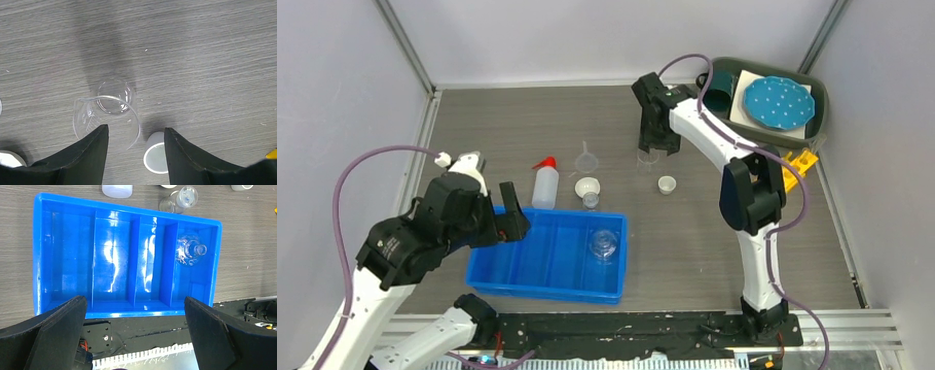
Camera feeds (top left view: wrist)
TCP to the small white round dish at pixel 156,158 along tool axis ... 1.7 cm
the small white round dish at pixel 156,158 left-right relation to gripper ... right
